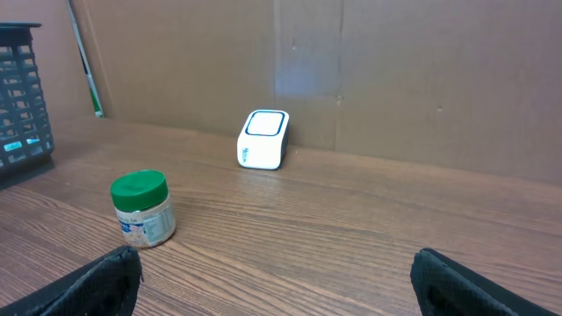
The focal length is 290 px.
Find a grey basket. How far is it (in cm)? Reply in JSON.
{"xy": [26, 137], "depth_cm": 53.7}
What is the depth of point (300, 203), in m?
0.465
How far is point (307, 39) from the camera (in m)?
0.587
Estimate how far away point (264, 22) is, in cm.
61.1
